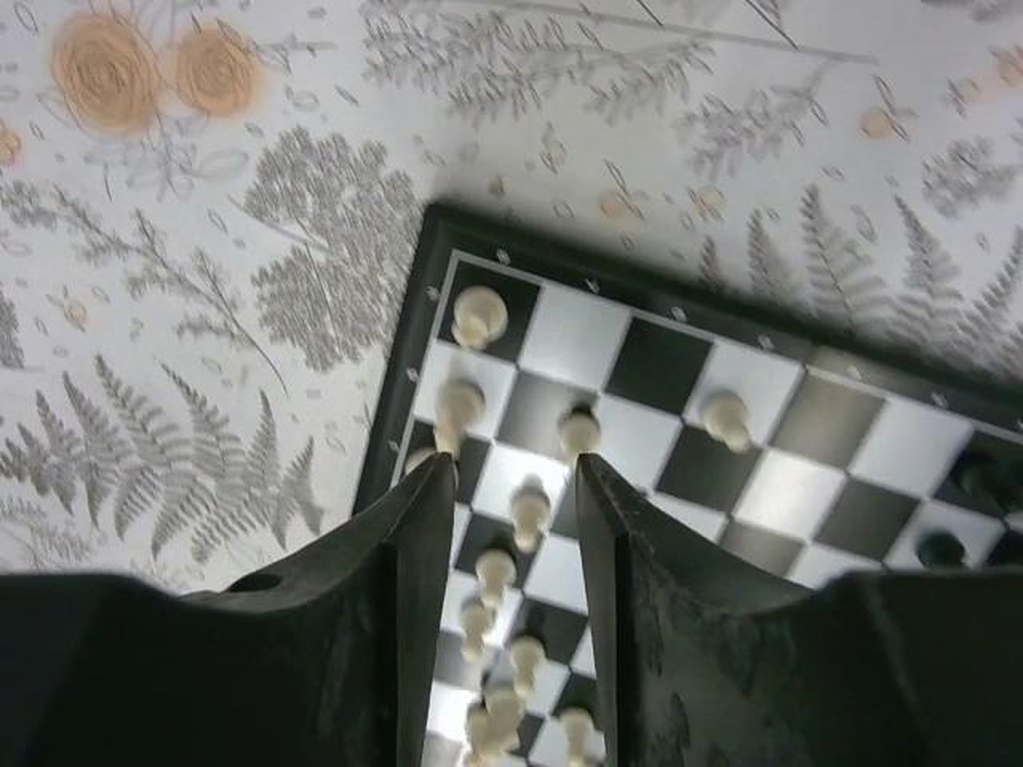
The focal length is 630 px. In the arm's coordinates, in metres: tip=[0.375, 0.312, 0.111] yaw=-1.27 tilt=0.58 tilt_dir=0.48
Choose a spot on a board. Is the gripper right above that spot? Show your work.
Board: at (839, 486)
Where the gripper would land: (539, 375)
Gap right in the picture ≈ 0.112 m
Gap up in the picture ≈ -0.041 m
Picture right, in the arm's axes = (cos(yaw), sin(yaw)) = (cos(-1.27), sin(-1.27)) = (0.296, -0.955)
Picture up, in the arm's axes = (-sin(yaw), cos(yaw)) = (0.955, 0.296)
Move = gap right × picture right + gap up × picture up = 0.112 × (0.296, -0.955) + (-0.041) × (0.955, 0.296) = (-0.006, -0.119) m
New position = tip + move = (0.375, 0.312) + (-0.006, -0.119) = (0.369, 0.193) m
Distance to move = √((-0.006)² + (-0.119)²) = 0.119 m
Lined up (within 0.02 m)? 0.119 ≥ 0.02, so no
